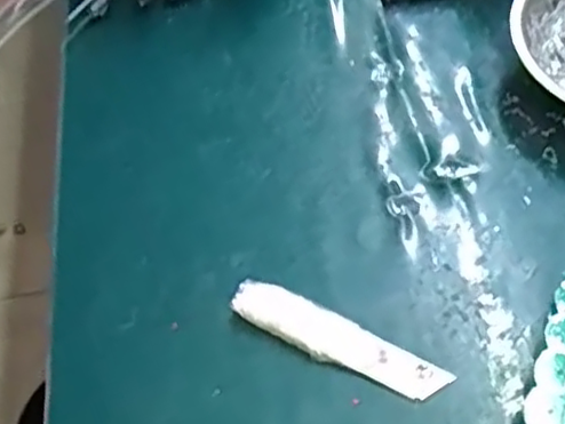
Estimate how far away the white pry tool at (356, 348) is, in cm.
34.4
